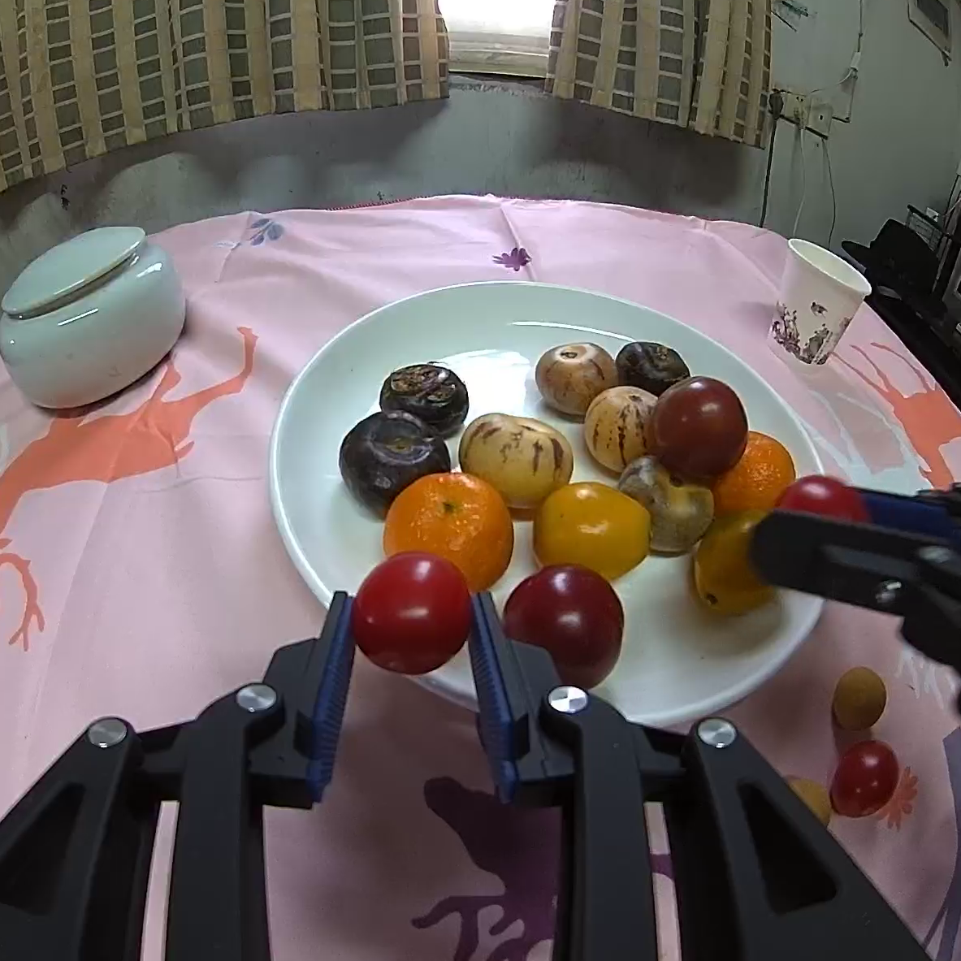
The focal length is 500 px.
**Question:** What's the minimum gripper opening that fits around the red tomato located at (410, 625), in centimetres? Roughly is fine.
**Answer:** about 3 cm

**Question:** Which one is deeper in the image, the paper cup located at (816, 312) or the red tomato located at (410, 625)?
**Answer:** the paper cup

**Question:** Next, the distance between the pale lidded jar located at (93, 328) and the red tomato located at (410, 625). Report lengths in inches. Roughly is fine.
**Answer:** about 10 in

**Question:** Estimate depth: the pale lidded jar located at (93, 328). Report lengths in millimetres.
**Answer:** about 238 mm

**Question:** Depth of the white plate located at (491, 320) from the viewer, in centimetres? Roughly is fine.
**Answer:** about 28 cm

